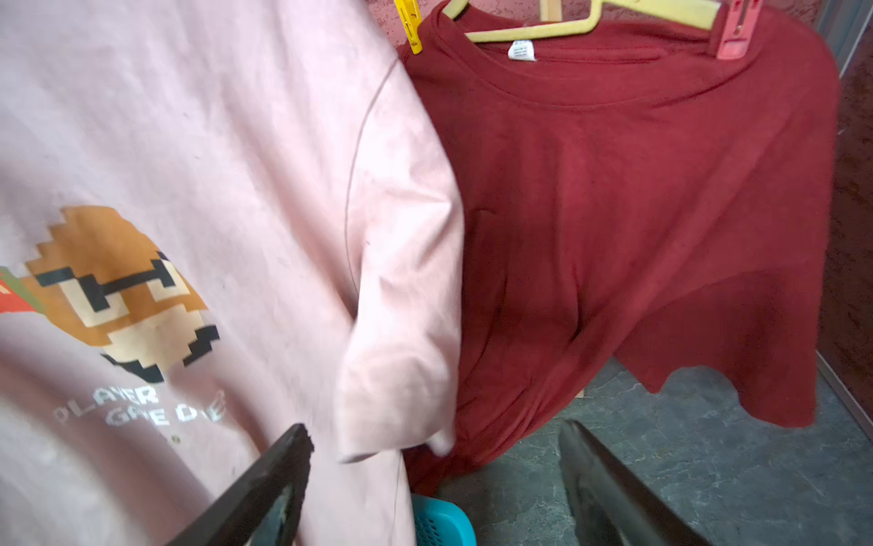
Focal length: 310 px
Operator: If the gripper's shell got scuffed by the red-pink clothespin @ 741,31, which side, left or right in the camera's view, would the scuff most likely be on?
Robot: Right
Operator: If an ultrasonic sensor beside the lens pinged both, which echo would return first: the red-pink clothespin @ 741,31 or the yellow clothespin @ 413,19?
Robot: The red-pink clothespin
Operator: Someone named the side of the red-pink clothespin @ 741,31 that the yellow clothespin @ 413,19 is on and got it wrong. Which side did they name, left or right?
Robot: Right
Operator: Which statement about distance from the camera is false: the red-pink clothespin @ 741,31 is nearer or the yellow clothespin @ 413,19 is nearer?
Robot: The yellow clothespin is nearer
